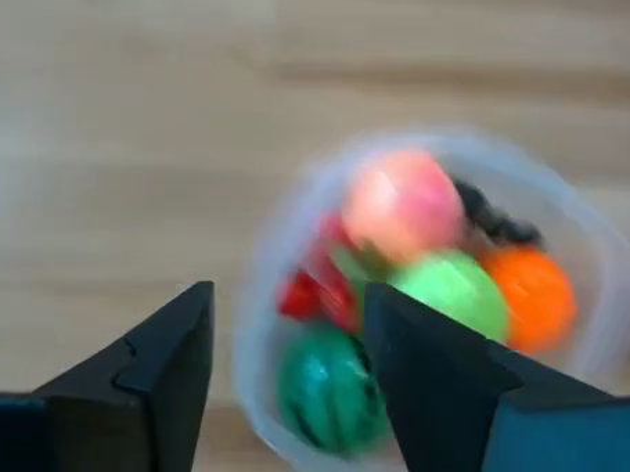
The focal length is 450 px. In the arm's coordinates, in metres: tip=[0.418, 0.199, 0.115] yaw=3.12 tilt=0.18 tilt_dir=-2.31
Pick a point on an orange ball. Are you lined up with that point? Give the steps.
Orange ball: pixel (532, 280)
Where the gripper would land: (248, 213)
Offset right in the image: about 0.122 m
Offset up in the image: about -0.023 m
Image right, in the arm's axes = (cos(yaw), sin(yaw)) = (cos(3.12), sin(3.12)) = (-1.000, 0.022)
Image up, in the arm's axes = (-sin(yaw), cos(yaw)) = (-0.022, -1.000)
Move = offset right * image right + offset up * image up = 0.122 * (-1.000, 0.022) + (-0.023) * (-0.022, -1.000) = (-0.121, 0.026) m
Goal = tip + move = (0.418, 0.199) + (-0.121, 0.026) = (0.297, 0.225) m
Distance to move = sqrt((-0.121)^2 + 0.026^2) = 0.124 m
Lined up (within 0.02 m)? 0.124 >= 0.02, so no
